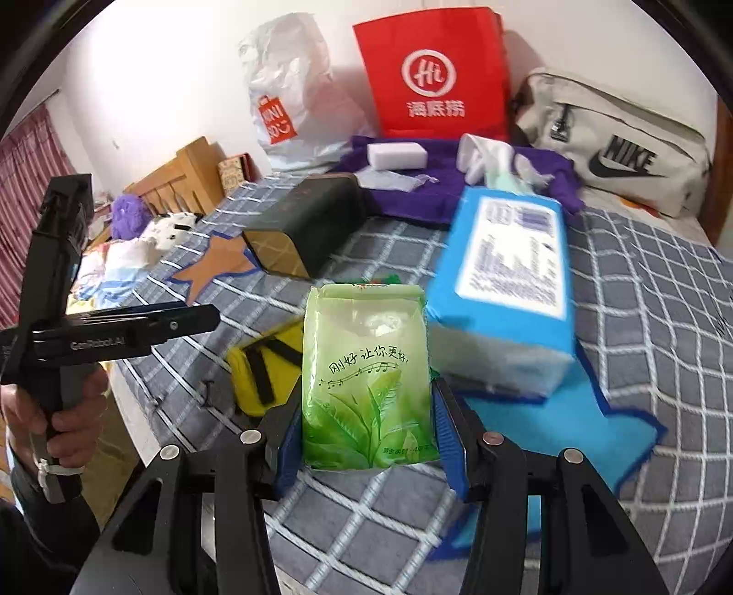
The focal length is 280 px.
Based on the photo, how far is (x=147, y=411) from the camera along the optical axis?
7.81 inches

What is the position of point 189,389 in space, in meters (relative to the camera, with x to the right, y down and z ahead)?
(-0.169, 0.072, 0.214)

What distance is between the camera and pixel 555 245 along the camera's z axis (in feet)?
0.520

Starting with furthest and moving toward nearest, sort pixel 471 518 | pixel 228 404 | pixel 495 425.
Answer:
pixel 228 404 → pixel 495 425 → pixel 471 518

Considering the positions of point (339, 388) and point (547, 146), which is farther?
point (547, 146)

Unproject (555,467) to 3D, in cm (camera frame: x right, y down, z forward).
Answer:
(5.4, 4.6, 6.1)

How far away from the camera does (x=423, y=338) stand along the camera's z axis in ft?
0.355

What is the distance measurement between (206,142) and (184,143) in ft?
0.754

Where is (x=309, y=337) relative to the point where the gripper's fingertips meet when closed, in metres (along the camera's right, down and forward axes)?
(-0.025, -0.027, -0.023)

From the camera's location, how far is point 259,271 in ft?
1.000

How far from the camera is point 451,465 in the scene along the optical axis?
0.076 m

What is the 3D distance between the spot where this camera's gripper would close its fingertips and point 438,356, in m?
0.055

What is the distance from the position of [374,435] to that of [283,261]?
220 millimetres

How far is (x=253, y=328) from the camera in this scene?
24.6 cm

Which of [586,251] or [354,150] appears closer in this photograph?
[586,251]

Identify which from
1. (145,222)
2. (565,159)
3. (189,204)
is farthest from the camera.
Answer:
(145,222)

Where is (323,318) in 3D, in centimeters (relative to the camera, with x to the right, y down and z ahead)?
(-1.9, 0.3, 10.8)

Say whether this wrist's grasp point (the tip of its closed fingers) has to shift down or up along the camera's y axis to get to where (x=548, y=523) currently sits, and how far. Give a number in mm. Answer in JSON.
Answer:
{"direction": "down", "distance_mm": 22}

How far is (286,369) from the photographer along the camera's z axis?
199 millimetres

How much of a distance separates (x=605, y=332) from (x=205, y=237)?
54.7 centimetres

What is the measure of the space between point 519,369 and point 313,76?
1.658 ft

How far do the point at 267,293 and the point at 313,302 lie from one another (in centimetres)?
18.4

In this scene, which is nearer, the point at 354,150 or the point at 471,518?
the point at 471,518

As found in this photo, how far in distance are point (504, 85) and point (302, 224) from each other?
377mm

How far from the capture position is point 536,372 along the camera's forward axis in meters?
0.138

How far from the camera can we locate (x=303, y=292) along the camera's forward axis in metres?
0.263

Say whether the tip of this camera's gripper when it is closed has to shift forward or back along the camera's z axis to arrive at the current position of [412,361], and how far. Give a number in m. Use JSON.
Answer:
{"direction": "back", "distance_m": 0.026}
